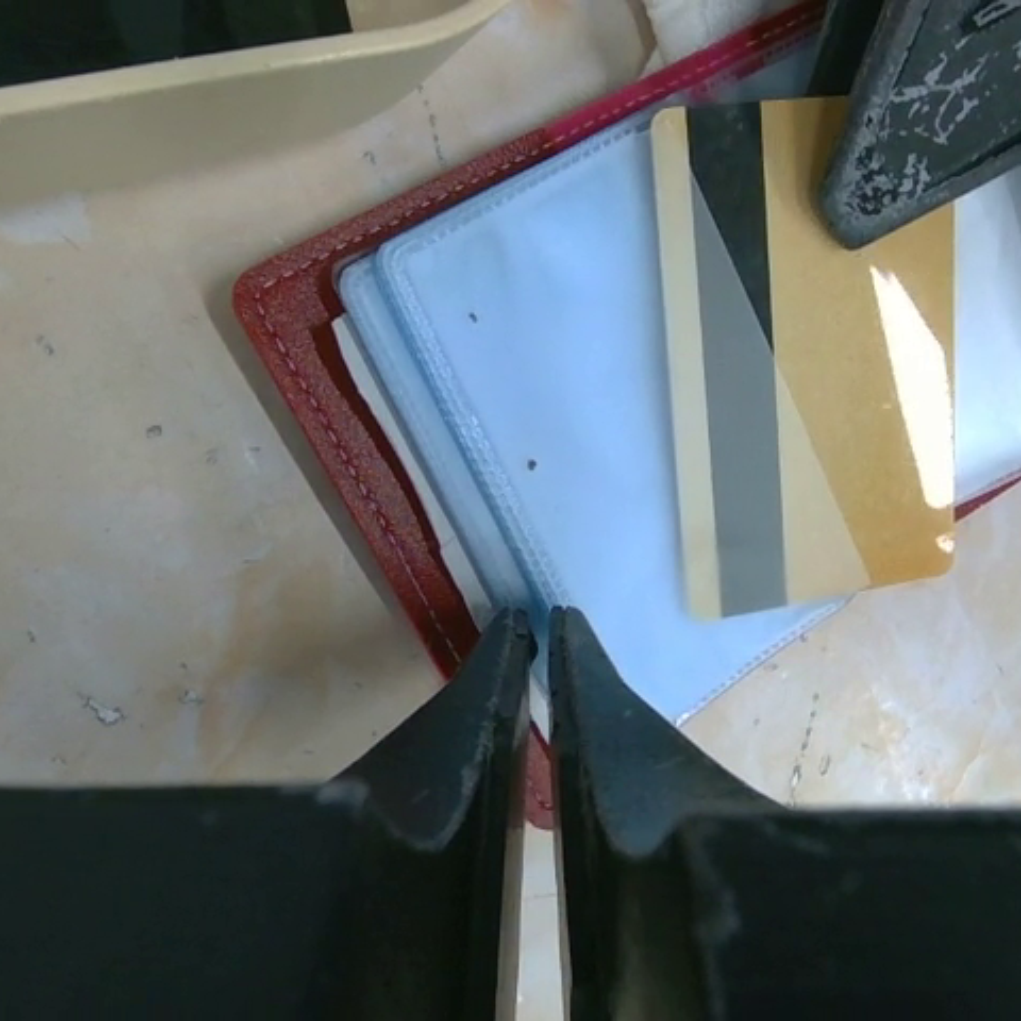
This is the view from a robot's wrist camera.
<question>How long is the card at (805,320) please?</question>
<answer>About 85 millimeters.</answer>
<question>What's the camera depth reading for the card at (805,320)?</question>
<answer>About 155 millimeters.</answer>
